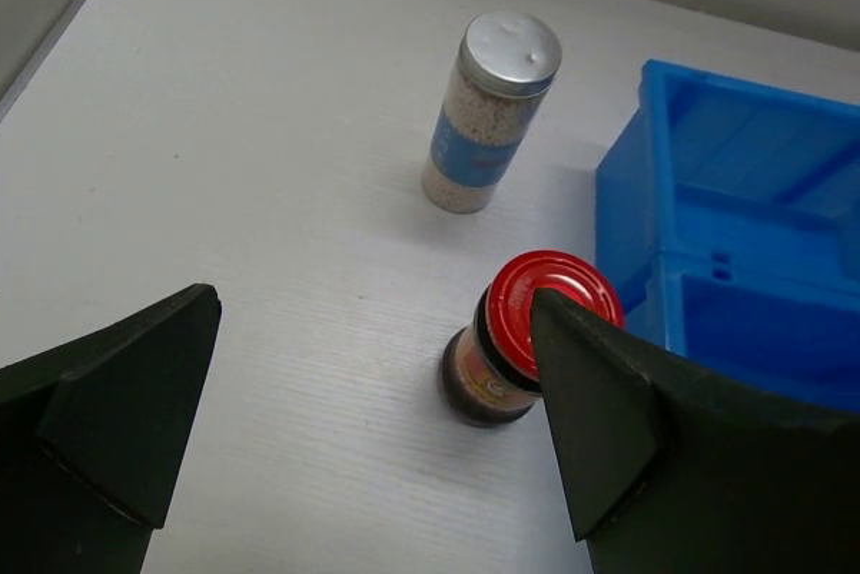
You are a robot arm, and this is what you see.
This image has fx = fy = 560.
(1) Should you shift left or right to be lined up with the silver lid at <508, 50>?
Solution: Right
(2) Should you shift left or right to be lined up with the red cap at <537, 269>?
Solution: Right
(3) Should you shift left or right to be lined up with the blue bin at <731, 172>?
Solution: Right
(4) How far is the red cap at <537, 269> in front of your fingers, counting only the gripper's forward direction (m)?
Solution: 0.078 m
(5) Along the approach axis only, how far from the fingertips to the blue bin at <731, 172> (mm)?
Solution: 245 mm
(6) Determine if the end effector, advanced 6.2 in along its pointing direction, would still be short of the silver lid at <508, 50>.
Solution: Yes
